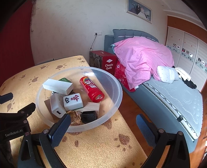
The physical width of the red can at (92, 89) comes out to 3.0 cm.
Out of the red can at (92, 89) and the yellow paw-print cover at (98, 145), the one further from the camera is the red can.
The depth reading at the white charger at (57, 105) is 12.6 cm.
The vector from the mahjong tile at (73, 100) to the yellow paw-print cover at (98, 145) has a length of 9.8 cm.
